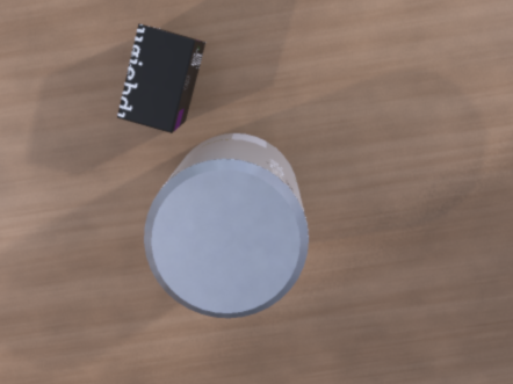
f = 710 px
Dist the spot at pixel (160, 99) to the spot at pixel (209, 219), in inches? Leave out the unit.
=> 2.9
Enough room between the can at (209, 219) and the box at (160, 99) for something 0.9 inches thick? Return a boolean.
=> False
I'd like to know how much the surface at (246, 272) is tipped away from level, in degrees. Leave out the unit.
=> 0
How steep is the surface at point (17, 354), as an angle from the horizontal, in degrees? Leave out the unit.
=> 0
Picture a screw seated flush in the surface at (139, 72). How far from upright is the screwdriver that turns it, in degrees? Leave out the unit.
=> 0
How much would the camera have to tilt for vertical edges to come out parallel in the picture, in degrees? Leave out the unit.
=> 79
